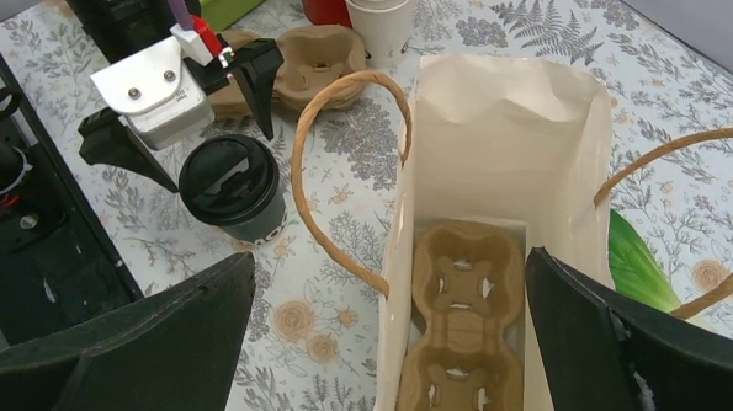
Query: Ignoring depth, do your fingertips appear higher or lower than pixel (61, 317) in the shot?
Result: higher
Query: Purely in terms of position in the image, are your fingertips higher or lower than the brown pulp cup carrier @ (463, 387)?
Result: higher
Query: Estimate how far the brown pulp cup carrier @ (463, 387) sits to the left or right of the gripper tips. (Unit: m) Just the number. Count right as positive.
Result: 0.066
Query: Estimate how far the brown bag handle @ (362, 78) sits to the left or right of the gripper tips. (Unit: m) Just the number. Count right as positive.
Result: -0.011
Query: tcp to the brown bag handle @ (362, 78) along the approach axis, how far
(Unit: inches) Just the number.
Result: 2.6
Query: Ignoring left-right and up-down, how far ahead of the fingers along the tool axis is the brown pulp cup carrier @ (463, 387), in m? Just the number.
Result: 0.077
